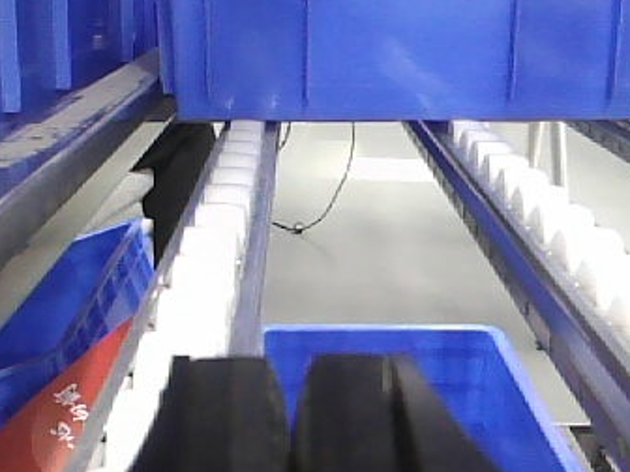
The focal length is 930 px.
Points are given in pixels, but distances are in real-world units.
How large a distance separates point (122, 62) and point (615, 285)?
525 mm

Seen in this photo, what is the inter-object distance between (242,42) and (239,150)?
0.300ft

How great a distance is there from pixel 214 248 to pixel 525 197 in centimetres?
14.9

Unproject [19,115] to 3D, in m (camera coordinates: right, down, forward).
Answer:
(-0.178, -0.073, 0.549)

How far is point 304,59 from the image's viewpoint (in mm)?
608

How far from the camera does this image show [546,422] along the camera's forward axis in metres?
0.926

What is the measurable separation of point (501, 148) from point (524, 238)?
5.12 inches

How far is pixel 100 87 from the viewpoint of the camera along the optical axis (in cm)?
60.8

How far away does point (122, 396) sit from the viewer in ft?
0.854

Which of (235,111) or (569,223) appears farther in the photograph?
(235,111)

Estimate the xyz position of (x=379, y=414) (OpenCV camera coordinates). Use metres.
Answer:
(0.007, 0.019, 0.101)

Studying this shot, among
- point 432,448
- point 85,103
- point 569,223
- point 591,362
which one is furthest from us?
point 85,103

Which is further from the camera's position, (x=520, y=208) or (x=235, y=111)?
(x=235, y=111)

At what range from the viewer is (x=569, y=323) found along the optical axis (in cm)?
33.7

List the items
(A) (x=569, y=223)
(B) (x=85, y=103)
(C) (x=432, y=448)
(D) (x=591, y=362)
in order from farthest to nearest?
1. (B) (x=85, y=103)
2. (A) (x=569, y=223)
3. (D) (x=591, y=362)
4. (C) (x=432, y=448)

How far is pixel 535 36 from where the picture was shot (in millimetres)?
623

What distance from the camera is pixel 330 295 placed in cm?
214.9

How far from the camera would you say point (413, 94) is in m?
0.620

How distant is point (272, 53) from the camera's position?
60.5 centimetres

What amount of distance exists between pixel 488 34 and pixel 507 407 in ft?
1.673

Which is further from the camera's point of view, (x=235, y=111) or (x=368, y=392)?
(x=235, y=111)

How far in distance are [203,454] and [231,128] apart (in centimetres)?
52.3

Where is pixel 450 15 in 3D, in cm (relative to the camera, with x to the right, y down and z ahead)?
(9.1, -14.7, 61.4)
